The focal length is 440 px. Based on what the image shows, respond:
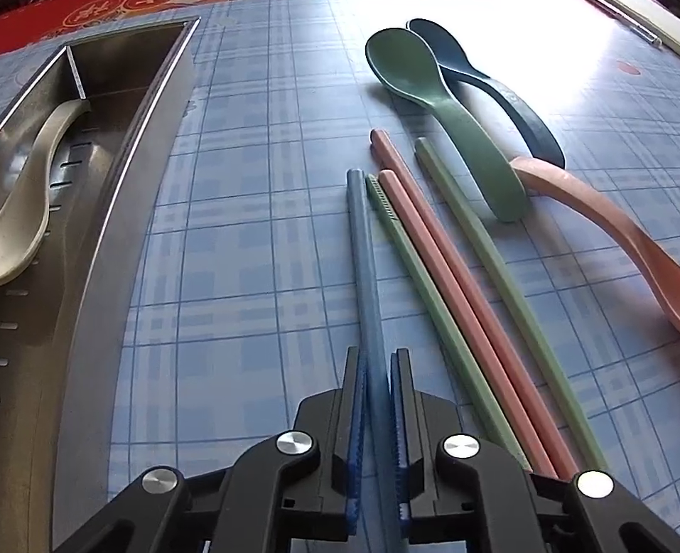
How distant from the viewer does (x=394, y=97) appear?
0.22 m

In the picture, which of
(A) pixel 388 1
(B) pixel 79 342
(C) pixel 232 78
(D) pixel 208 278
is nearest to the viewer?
(B) pixel 79 342

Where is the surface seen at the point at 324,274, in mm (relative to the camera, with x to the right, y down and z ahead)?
(-6, -1, 154)

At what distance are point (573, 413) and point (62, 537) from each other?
0.14 meters

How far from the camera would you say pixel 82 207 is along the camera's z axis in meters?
0.17

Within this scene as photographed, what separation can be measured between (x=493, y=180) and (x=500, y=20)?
24.4cm

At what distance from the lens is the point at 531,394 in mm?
122

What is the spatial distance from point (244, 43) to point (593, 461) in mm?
307

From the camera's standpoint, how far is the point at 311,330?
141 mm

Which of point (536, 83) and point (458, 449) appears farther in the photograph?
point (536, 83)

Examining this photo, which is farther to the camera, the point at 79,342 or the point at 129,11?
the point at 129,11

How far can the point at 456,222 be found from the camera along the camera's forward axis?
16.8 centimetres

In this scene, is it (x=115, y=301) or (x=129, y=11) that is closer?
(x=115, y=301)

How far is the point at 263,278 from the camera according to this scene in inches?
6.00

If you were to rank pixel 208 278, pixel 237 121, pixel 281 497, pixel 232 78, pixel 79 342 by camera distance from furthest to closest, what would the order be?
pixel 232 78 > pixel 237 121 > pixel 208 278 > pixel 79 342 > pixel 281 497

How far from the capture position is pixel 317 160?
0.624 feet

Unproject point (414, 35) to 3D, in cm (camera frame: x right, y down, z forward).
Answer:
(4.2, -14.0, 22.4)

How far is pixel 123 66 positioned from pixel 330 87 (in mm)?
127

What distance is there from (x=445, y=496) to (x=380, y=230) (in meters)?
0.11

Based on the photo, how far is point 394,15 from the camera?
0.30m

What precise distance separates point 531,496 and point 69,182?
22.2cm

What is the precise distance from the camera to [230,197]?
177 millimetres

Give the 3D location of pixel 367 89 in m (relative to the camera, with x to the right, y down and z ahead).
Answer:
(0.014, -0.103, 0.228)
